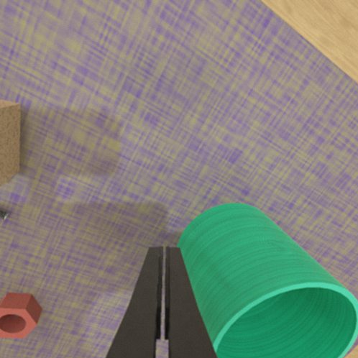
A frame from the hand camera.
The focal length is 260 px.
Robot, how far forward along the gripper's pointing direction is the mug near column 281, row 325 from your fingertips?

about 5.9 centimetres

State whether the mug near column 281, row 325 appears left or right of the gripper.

right

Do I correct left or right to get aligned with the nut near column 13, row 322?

left

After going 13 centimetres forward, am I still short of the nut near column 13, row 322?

no

